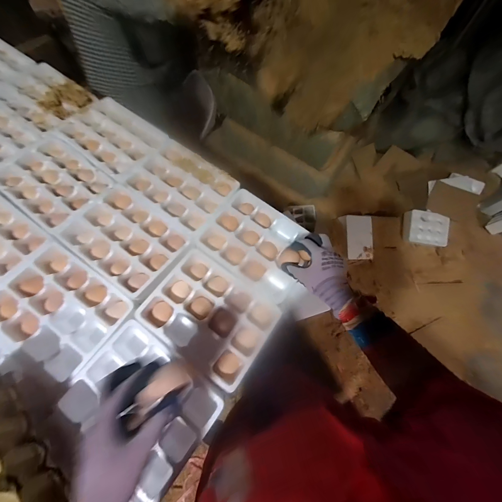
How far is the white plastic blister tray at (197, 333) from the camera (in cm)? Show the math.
Opposite edges: (161, 281), (258, 352)
Actual size ≈ 25.3 cm
Size in pixels = sqrt((258 - 161)^2 + (352 - 281)^2) = 120 px
Focal length ≈ 250 px
Depth = focal length * actual size / size in pixels = 250 * 25.3 / 120 = 52.7 cm
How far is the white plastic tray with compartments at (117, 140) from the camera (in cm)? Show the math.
Opposite edges: (77, 113), (139, 164)
Actual size ≈ 21.7 cm
Size in pixels = sqrt((139 - 77)^2 + (164 - 113)^2) = 80 px
Depth = focal length * actual size / size in pixels = 250 * 21.7 / 80 = 67.8 cm
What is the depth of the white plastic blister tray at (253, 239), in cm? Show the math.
Opposite edges: (205, 231), (293, 289)
Actual size ≈ 25.0 cm
Size in pixels = sqrt((293 - 205)^2 + (289 - 231)^2) = 105 px
Depth = focal length * actual size / size in pixels = 250 * 25.0 / 105 = 59.5 cm
